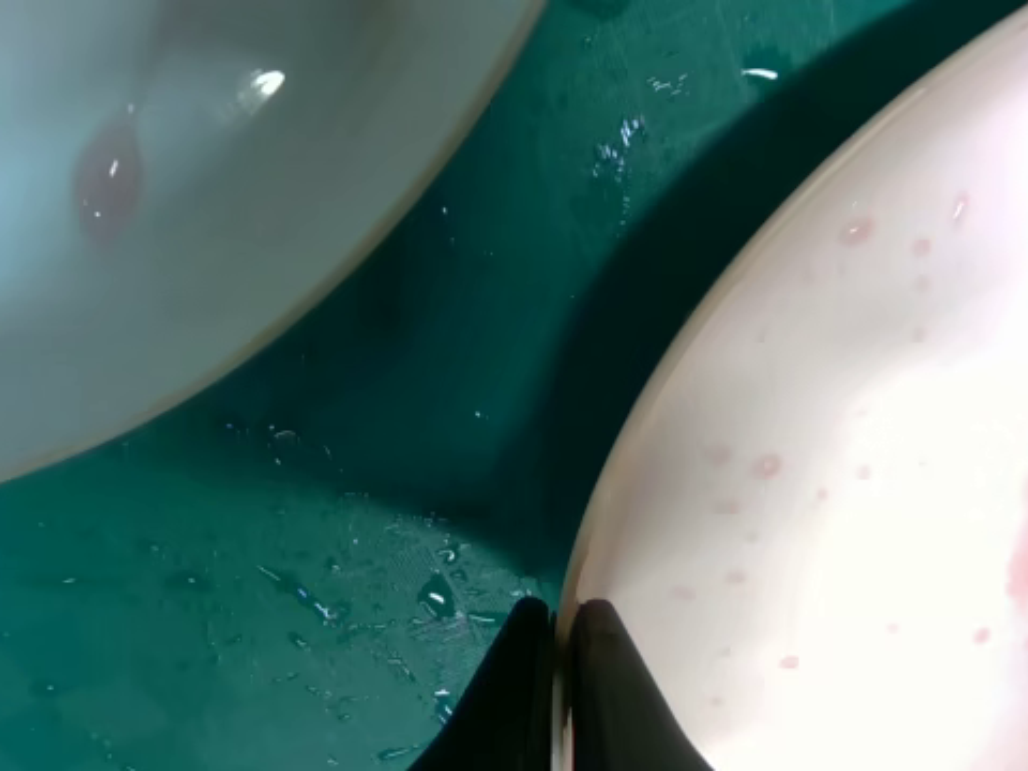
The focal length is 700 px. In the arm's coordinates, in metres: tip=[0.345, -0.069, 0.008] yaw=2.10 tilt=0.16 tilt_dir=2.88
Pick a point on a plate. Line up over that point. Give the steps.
Plate: at (909, 553)
Spot straight below the gripper: (547, 576)
Gap right in the picture ≈ 0.058 m
Gap up in the picture ≈ 0.003 m
Picture right, in the arm's axes = (cos(yaw), sin(yaw)) = (cos(2.10), sin(2.10)) = (-0.505, 0.863)
Picture up, in the arm's axes = (-sin(yaw), cos(yaw)) = (-0.863, -0.505)
Move = gap right × picture right + gap up × picture up = 0.058 × (-0.505, 0.863) + 0.003 × (-0.863, -0.505) = (-0.032, 0.049) m
New position = tip + move = (0.345, -0.069) + (-0.032, 0.049) = (0.313, -0.020) m
Length of the move = √((-0.032)² + 0.049²) = 0.059 m
Lined up to begin with (within 0.02 m)? 0.059 ≥ 0.02, so no
